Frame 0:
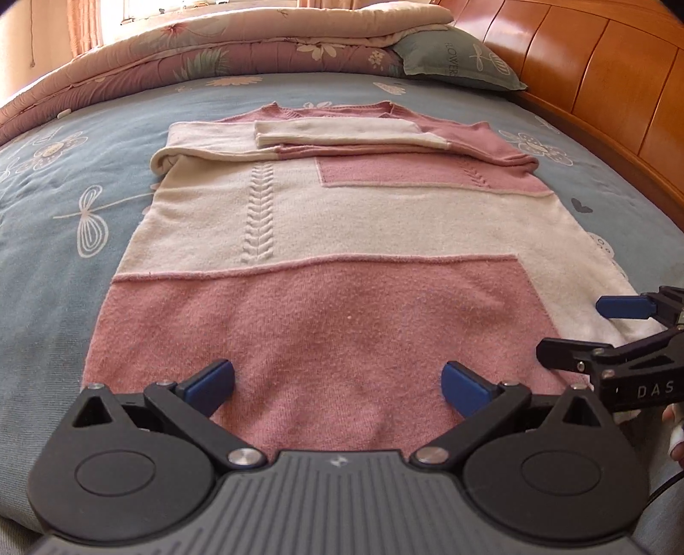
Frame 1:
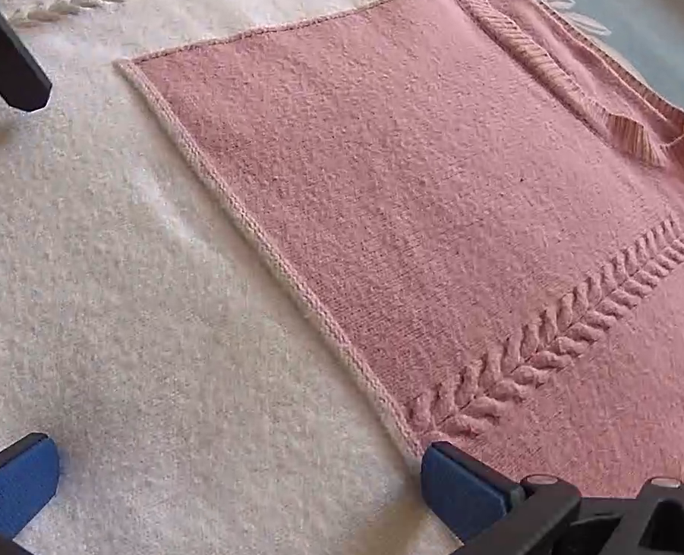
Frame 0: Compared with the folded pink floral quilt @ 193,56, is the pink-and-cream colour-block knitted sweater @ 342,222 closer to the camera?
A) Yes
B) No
A) Yes
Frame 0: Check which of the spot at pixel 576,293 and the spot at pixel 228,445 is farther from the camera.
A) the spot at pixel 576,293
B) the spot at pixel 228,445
A) the spot at pixel 576,293
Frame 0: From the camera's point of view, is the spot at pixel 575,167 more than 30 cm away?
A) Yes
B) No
A) Yes
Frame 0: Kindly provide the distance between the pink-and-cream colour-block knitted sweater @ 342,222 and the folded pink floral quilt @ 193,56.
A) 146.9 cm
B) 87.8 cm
B) 87.8 cm
